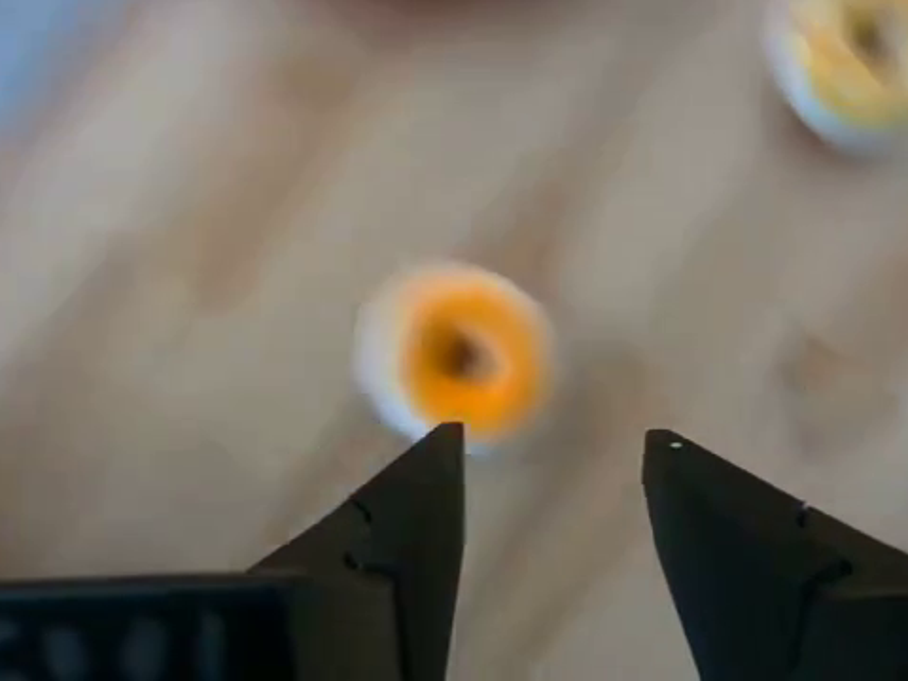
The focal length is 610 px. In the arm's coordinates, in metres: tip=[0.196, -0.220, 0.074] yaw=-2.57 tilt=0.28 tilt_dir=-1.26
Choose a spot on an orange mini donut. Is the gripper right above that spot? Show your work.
Orange mini donut: at (453, 352)
Where the gripper would land: (523, 391)
Error right in the image ≈ -0.021 m
Error up in the image ≈ 0.011 m
Image right, in the arm's axes = (cos(yaw), sin(yaw)) = (cos(-2.57), sin(-2.57)) = (-0.841, -0.541)
Image up, in the arm's axes = (-sin(yaw), cos(yaw)) = (0.541, -0.841)
Move = error right × image right + error up × image up = -0.021 × (-0.841, -0.541) + 0.011 × (0.541, -0.841) = (0.024, 0.002) m
Goal = tip + move = (0.196, -0.220) + (0.024, 0.002) = (0.220, -0.218) m
Length of the move = √(0.024² + 0.002²) = 0.024 m
Lined up (within 0.02 m)? 0.024 ≥ 0.02, so no
